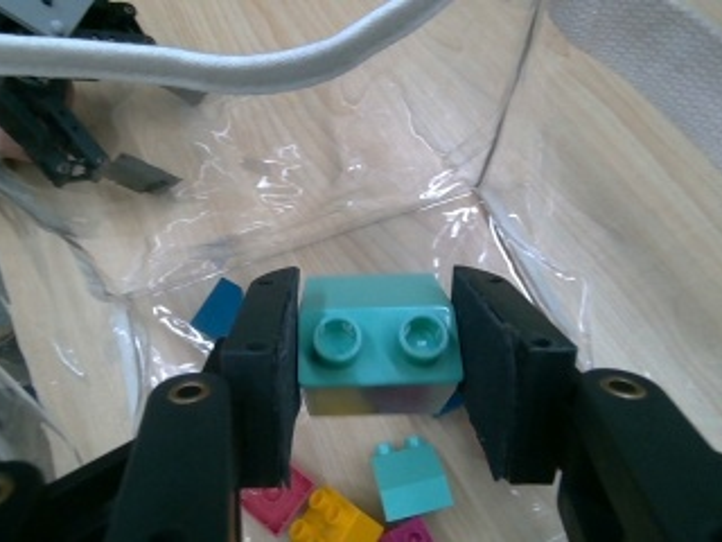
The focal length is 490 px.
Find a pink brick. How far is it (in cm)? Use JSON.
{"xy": [274, 502], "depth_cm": 24.5}
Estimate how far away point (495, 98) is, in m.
0.341
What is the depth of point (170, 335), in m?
0.292
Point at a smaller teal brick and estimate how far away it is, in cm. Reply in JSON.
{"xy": [411, 477], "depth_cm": 22.8}
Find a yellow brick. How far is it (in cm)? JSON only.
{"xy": [335, 518], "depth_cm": 22.2}
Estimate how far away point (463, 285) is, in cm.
9.4
